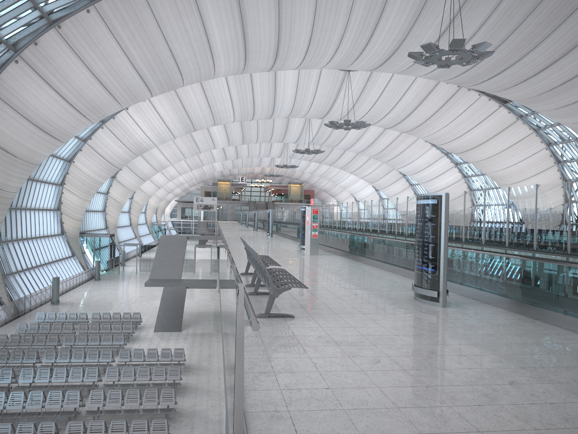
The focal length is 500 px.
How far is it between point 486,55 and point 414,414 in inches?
923

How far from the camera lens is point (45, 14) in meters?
22.5

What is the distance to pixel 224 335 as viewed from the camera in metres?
4.92

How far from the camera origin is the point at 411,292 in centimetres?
984

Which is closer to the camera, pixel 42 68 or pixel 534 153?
pixel 42 68

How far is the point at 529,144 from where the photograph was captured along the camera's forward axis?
48.9 m

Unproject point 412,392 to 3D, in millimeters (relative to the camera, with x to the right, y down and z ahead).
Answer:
(1017, 1445, 4126)

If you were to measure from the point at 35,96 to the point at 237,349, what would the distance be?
27.9 m

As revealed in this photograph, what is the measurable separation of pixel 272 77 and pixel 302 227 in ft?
86.2

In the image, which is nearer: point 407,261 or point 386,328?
point 386,328

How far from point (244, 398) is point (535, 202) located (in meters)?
8.25

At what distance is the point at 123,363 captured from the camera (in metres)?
21.2

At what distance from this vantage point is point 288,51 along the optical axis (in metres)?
30.6

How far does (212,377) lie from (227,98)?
101ft

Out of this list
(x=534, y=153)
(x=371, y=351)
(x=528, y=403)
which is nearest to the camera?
(x=528, y=403)

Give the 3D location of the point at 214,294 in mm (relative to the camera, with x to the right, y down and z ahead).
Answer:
(-5958, 6230, 40180)

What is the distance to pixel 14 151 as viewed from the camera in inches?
1101

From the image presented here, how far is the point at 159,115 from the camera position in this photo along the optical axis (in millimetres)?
44325

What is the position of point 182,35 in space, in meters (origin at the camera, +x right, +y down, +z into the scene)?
(-5.74, -9.74, 26.87)

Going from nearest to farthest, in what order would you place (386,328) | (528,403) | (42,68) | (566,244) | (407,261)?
(528,403)
(386,328)
(566,244)
(407,261)
(42,68)

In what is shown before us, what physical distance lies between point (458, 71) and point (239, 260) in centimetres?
2519

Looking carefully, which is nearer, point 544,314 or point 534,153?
point 544,314

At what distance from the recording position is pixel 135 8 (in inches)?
965
